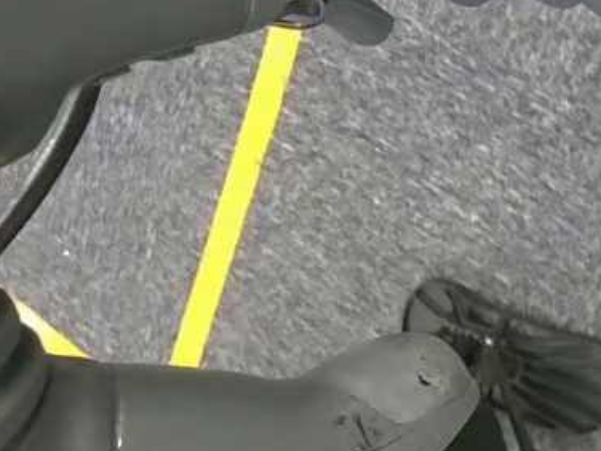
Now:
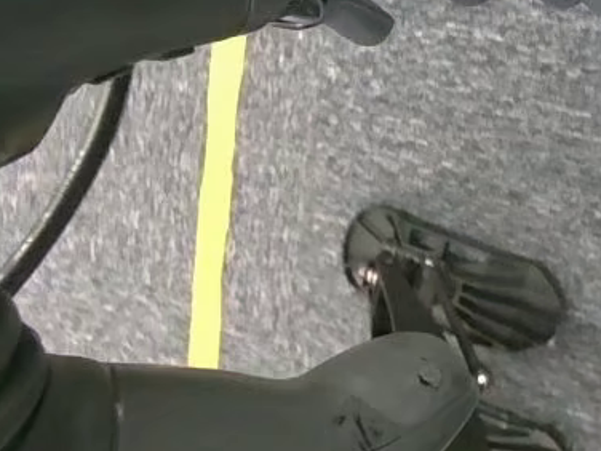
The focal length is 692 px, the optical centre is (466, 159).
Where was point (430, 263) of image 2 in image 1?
[490, 341]
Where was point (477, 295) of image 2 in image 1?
[538, 374]
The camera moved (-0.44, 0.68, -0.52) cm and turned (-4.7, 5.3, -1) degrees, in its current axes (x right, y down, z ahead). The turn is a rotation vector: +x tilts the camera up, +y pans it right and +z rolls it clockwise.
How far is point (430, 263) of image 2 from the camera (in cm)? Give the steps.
In image 1: (490, 341)
Lens distortion: small
Without the rotation = (490, 341) rotated by (4.7, -5.3, 1) degrees = (423, 281)
Parallax in y = 281 - 263 = 18 px
Pixels from centre = 281 - 159 = 122 px
Depth = (focal length * move down - pixels from centre * move ahead) / parallax = (692 * 0.68 - 122 * (-0.52)) / 18 = (470.56 - (-63.44)) / 18 = 534 / 18 = 29.7 cm
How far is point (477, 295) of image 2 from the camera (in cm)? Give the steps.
In image 1: (538, 374)
Lens distortion: small
Without the rotation = (538, 374) rotated by (4.7, -5.3, 1) degrees = (470, 313)
Parallax in y = 313 - 295 = 18 px
Pixels from centre = 313 - 159 = 154 px
Depth = (focal length * move down - pixels from centre * move ahead) / parallax = (692 * 0.68 - 154 * (-0.52)) / 18 = (470.56 - (-80.08)) / 18 = 550.64 / 18 = 30.6 cm
